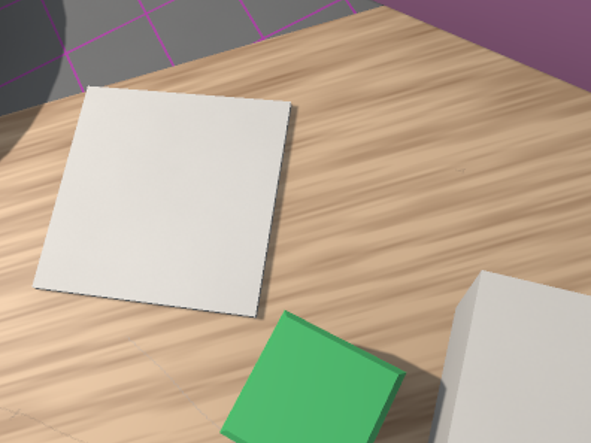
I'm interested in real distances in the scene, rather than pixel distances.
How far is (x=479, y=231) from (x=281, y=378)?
0.250 ft

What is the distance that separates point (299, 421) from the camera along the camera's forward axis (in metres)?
0.14

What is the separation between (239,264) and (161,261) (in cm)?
2.4

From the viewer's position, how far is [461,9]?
0.20m

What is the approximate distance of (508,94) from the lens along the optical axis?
20.0cm

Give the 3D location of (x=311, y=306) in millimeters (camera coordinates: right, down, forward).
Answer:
(4, 25, 186)

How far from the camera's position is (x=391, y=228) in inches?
7.50

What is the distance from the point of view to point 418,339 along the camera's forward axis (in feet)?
0.59

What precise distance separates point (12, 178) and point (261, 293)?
0.09m

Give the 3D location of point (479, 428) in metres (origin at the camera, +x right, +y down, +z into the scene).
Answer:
(0.037, 0.042, 0.131)

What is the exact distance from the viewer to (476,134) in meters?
0.20

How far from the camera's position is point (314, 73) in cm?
21.0

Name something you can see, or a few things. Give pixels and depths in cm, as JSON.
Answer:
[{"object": "cube", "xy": [566, 403], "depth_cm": 13.0}, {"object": "block", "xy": [314, 406], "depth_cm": 14.6}, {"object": "tile", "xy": [167, 200], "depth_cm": 19.8}]

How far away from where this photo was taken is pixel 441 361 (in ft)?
0.58
